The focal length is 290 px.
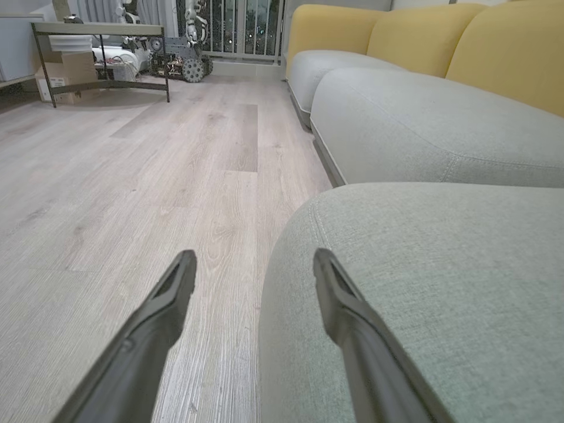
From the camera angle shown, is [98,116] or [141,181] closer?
[141,181]

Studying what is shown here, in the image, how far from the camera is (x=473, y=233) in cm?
27.1

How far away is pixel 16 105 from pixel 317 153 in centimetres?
197.1

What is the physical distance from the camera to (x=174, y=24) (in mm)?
3037

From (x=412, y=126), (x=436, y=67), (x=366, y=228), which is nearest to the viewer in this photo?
(x=366, y=228)

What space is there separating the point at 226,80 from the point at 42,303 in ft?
9.677

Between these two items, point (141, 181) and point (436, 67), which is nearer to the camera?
point (141, 181)

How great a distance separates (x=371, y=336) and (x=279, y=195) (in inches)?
38.00

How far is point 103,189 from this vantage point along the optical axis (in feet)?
3.137

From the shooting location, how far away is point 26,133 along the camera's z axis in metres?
1.335

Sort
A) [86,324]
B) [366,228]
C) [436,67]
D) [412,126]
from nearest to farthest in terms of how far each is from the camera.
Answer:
[366,228] → [86,324] → [412,126] → [436,67]

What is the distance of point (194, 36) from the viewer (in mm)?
2736

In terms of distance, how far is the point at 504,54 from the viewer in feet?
3.736

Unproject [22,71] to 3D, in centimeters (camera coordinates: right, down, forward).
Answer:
(-159.2, -86.3, 162.7)

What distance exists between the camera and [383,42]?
214.5 cm

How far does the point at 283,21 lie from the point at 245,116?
196.5 cm

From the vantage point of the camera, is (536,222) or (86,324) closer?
(536,222)

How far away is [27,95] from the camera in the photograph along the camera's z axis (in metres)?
1.957

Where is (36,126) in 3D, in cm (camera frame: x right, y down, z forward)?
(-129.6, -45.1, 142.2)

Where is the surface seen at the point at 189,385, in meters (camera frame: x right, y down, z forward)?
(-0.151, 0.285, 0.467)

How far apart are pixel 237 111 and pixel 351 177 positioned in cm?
137.6

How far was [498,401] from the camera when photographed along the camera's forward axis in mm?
149

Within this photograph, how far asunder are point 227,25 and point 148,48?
3.152 feet
